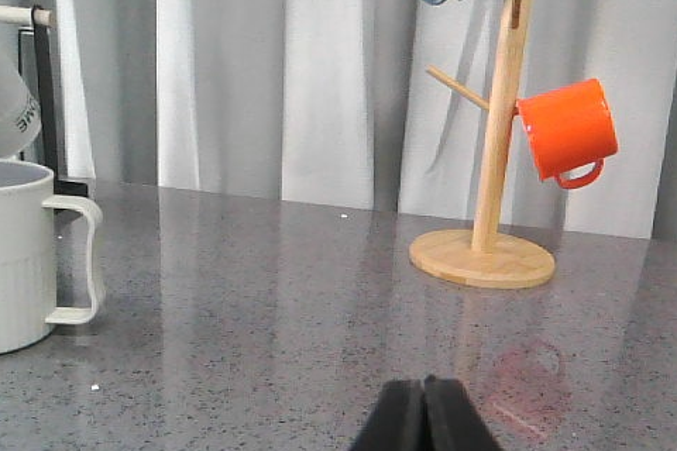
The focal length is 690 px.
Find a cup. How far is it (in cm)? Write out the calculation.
Pixel: (16, 264)
Edges: (38, 165), (38, 338)
Size in pixels = 338 - 165 = 173 px
Physical size ≈ 10.3 cm
Distance = focal length · physical size / size in pixels = 690 · 10.3 / 173 = 41.1 cm
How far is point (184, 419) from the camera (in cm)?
35.4
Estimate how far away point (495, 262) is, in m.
0.601
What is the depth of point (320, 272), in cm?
56.9
